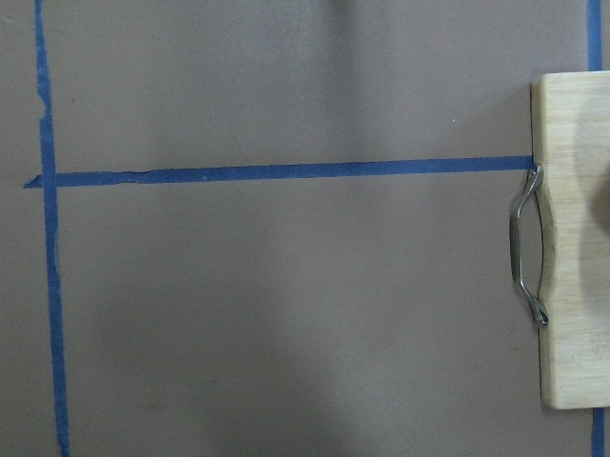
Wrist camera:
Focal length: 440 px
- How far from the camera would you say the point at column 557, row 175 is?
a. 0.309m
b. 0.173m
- a
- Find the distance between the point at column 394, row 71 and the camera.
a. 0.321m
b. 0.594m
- a
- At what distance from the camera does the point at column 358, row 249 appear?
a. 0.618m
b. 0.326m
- b
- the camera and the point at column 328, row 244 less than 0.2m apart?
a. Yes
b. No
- b
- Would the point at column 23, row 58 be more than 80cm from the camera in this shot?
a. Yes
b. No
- b
